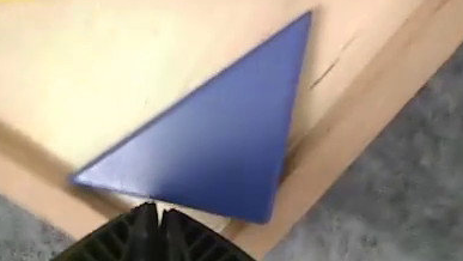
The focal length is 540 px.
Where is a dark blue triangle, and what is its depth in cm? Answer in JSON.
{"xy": [219, 129], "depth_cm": 12.1}
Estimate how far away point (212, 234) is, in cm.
11.2
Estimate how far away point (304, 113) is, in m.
0.127
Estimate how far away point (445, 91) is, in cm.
12.8
